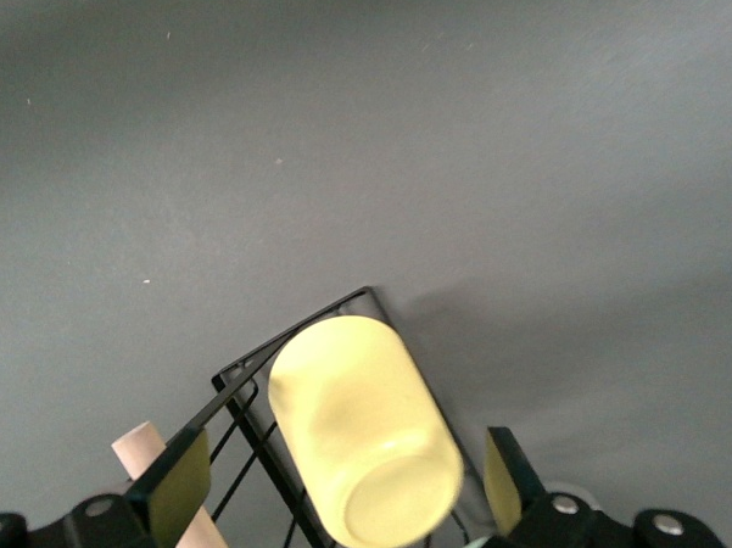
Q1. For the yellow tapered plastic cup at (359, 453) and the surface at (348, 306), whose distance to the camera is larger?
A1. surface at (348, 306)

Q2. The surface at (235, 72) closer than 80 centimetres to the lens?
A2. Yes.

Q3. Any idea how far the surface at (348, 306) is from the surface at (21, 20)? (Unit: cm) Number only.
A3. 29.6

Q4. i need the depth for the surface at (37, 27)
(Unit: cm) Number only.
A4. 32.1

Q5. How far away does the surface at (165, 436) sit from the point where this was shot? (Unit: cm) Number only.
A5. 35.1

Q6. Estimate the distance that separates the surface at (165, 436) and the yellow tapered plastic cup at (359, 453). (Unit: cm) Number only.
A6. 23.8

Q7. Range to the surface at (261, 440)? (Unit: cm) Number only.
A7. 34.1

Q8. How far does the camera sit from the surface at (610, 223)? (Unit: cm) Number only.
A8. 29.7

